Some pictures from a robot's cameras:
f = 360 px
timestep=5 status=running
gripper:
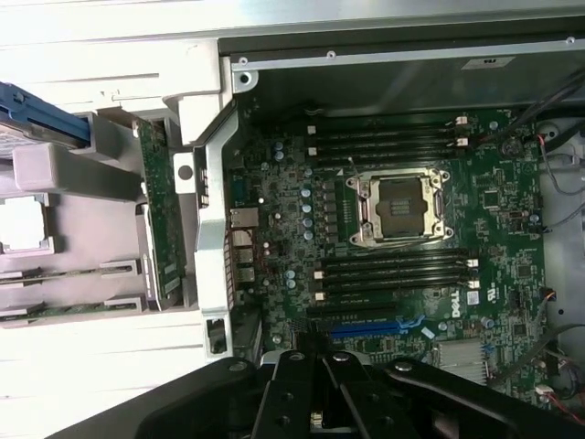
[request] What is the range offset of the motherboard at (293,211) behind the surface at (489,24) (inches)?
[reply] about 5.4 in
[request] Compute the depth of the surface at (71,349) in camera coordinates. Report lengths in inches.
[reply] about 14.8 in
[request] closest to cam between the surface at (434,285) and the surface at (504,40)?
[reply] the surface at (504,40)
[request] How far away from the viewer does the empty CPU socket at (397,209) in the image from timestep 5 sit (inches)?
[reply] about 13.9 in
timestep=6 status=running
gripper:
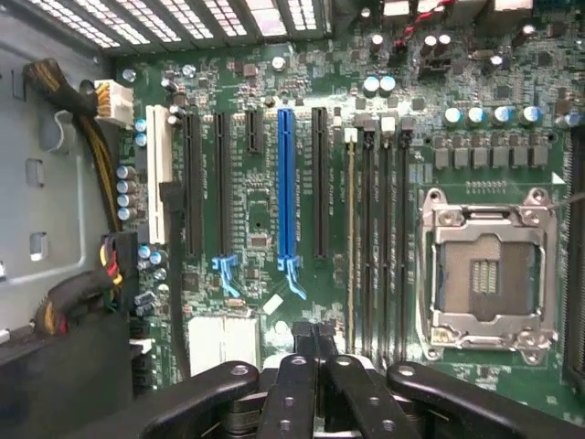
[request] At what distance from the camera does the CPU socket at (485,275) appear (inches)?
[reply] about 8.3 in
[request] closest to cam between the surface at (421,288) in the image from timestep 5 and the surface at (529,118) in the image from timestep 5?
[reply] the surface at (529,118) in the image from timestep 5
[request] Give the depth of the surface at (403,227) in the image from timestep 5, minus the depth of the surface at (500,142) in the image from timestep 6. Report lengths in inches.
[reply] 5.8 in
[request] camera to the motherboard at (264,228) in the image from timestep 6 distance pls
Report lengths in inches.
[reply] about 9.1 in
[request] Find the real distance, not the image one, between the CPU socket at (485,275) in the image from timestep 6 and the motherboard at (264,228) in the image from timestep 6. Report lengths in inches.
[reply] about 5.3 in
